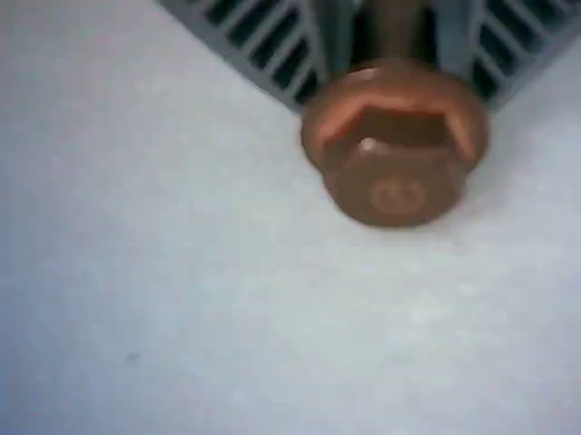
1. Along the viewing direction, how far away is the surface at column 95, row 249? [inches]
around 5 inches
2. what is distance of the surface at column 115, row 224 to the camera
[inches]
around 5 inches
